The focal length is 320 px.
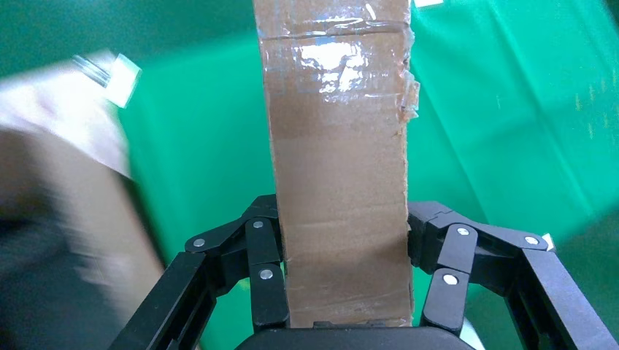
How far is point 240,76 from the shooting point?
1.711 feet

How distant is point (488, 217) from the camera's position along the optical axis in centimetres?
63.8

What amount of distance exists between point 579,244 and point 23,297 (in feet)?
3.374

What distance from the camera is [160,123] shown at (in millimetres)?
481

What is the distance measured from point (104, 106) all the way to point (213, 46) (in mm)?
190

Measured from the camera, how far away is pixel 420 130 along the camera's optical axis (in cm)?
61.2

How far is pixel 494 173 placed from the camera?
0.653 m

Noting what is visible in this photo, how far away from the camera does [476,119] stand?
2.133 ft

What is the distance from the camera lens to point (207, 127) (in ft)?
1.643

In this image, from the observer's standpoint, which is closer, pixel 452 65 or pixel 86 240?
pixel 86 240

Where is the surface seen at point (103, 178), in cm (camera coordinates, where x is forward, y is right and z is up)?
(45.4, -29.8, 0.1)

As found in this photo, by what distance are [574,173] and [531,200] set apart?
5.60 inches

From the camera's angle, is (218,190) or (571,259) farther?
(571,259)

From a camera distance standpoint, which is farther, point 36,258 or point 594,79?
point 594,79

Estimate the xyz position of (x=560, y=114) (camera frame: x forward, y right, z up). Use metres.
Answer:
(0.716, 0.570, 0.148)

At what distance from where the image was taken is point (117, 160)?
0.461 metres

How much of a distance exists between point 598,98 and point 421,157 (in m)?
0.521
